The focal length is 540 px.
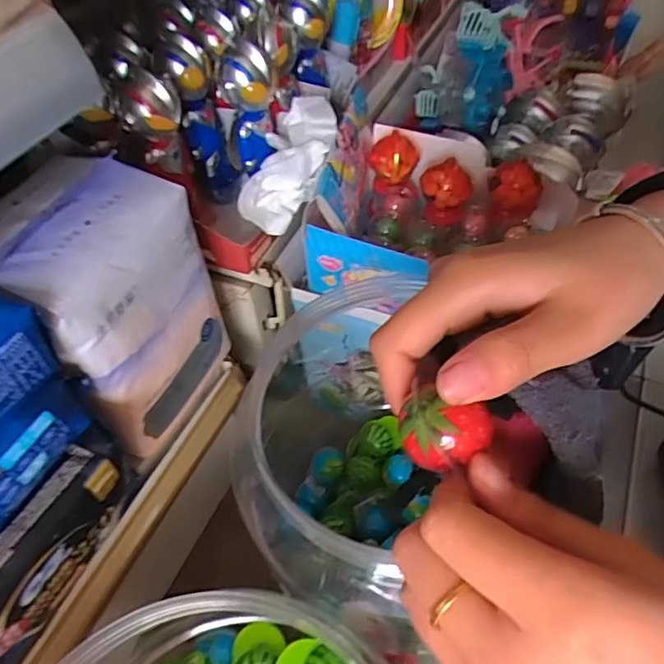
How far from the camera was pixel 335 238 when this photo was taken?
1.315 feet

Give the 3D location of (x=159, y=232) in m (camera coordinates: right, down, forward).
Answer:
(-0.109, -0.063, 0.339)

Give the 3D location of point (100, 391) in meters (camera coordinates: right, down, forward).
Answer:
(-0.147, 0.038, 0.340)

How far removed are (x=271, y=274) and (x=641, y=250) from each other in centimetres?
31.8

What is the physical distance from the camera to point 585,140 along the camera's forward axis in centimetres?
60.3

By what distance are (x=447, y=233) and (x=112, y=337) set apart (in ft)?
0.947

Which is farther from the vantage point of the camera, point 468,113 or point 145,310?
point 468,113

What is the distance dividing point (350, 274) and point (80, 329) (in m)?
0.207

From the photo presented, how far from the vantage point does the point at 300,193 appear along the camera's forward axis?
0.442 m

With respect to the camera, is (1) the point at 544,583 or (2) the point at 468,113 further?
(2) the point at 468,113

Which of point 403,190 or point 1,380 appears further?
point 403,190

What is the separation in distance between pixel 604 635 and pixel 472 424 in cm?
6.4

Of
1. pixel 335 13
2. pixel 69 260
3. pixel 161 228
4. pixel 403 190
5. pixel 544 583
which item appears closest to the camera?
pixel 544 583

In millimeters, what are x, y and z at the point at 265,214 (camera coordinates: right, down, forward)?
(-55, -96, 441)

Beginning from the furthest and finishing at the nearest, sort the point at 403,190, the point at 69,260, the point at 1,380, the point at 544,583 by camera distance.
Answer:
1. the point at 403,190
2. the point at 69,260
3. the point at 1,380
4. the point at 544,583

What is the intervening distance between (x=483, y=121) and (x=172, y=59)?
13.39 inches

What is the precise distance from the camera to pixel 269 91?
416 millimetres

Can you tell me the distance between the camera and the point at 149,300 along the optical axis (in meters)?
0.348

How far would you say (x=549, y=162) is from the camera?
55.9 centimetres

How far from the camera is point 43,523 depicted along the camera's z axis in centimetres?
29.4

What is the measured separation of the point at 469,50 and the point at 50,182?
1.396 ft

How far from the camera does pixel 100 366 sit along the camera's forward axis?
0.326m

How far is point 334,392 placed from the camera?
0.581 m
